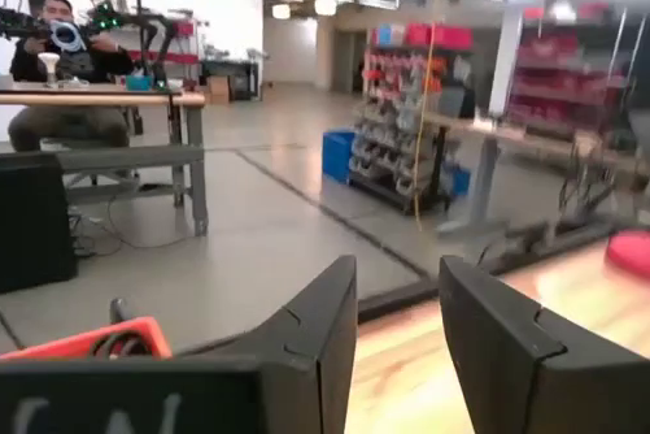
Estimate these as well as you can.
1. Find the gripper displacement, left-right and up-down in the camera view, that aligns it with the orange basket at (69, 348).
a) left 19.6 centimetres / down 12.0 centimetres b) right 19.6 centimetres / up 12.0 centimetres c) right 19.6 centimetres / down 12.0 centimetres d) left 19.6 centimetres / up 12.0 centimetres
a) left 19.6 centimetres / down 12.0 centimetres
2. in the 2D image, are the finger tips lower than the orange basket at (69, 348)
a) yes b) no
b) no
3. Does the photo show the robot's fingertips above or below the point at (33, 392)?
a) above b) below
a) above
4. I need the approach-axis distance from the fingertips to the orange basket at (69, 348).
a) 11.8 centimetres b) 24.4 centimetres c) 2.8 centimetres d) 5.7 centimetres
a) 11.8 centimetres
